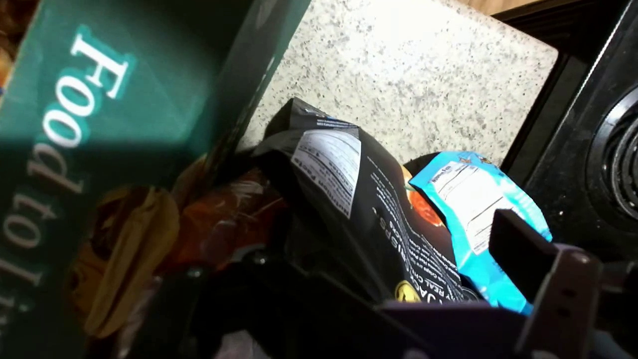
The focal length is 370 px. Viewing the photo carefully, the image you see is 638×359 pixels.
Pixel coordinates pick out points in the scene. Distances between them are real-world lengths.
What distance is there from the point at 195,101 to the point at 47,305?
95mm

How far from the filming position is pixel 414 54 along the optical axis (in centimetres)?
40.7

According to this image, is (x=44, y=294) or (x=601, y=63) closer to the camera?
(x=44, y=294)

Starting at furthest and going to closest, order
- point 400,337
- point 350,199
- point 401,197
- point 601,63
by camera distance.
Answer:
point 601,63 > point 401,197 > point 350,199 > point 400,337

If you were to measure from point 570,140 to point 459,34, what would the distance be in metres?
0.170

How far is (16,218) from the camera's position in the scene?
128mm

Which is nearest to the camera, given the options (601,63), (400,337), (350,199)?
(400,337)

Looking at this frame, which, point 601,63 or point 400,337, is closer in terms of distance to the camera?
point 400,337

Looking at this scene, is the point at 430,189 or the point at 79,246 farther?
the point at 430,189

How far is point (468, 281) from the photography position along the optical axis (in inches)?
14.19

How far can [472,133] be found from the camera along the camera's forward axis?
0.435 metres

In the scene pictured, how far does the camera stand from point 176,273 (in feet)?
0.345

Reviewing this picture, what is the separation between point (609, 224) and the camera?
1.421 feet

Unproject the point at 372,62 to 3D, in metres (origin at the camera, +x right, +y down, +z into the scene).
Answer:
(0.056, -0.130, 0.406)

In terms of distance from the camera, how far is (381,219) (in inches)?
9.66

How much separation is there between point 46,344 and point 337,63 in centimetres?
34.9

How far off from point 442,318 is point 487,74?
0.397 metres

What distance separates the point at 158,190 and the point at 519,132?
1.433ft

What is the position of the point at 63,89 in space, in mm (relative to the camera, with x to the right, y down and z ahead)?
(-85, -30, 120)

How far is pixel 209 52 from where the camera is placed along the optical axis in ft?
0.404

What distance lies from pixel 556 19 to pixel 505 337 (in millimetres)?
515

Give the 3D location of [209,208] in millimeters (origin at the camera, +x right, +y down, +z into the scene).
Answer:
(-70, 18, 229)

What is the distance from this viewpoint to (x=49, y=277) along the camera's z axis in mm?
134
